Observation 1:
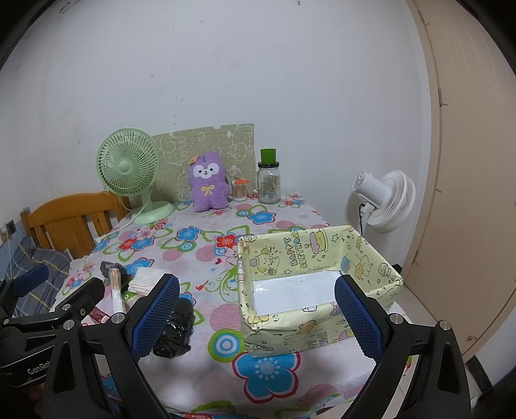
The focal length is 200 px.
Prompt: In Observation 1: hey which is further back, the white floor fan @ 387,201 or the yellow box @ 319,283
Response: white floor fan

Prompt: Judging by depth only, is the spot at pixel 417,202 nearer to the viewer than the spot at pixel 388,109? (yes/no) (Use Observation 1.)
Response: No

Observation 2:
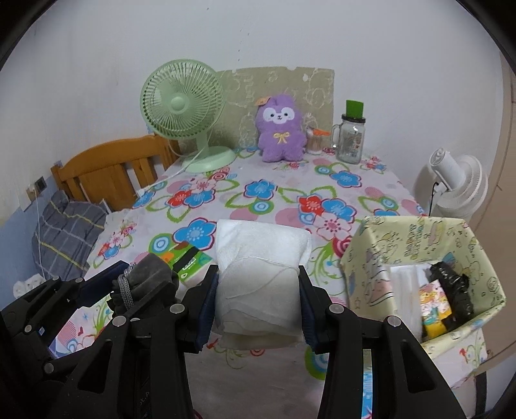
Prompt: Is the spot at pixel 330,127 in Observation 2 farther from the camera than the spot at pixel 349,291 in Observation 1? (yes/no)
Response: Yes

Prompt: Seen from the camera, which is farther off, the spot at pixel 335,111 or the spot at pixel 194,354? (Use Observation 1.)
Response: spot at pixel 335,111

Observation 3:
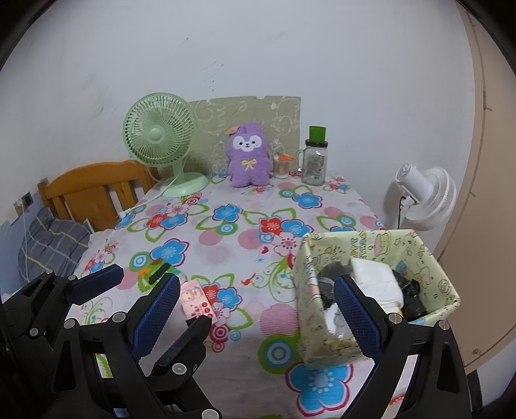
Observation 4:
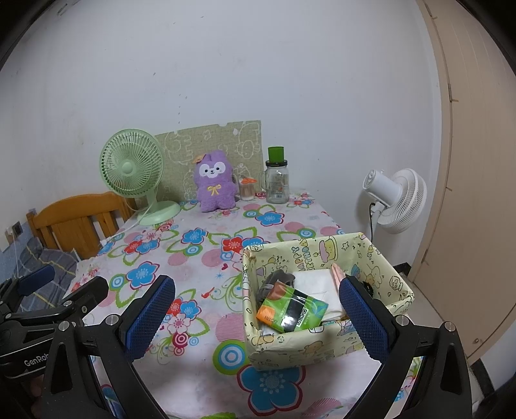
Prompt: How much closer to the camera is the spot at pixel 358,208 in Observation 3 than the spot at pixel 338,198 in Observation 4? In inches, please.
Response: 13.6

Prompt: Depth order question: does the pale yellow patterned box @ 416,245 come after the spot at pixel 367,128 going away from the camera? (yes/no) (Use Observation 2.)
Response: No

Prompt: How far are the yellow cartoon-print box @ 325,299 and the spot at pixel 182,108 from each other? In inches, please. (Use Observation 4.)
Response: 28.9

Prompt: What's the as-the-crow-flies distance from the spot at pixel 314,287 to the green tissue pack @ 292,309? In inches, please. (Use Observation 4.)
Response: 2.3

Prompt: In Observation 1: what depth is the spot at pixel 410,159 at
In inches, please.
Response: 32.5

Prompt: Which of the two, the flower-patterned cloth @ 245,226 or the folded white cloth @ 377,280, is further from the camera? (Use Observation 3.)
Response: flower-patterned cloth

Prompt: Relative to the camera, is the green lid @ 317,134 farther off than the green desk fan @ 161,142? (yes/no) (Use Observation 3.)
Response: Yes

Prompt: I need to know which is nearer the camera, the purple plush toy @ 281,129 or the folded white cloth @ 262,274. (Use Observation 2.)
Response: folded white cloth

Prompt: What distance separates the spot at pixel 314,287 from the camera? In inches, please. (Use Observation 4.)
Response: 10.1

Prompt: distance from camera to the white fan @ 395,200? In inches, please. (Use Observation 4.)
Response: 25.4

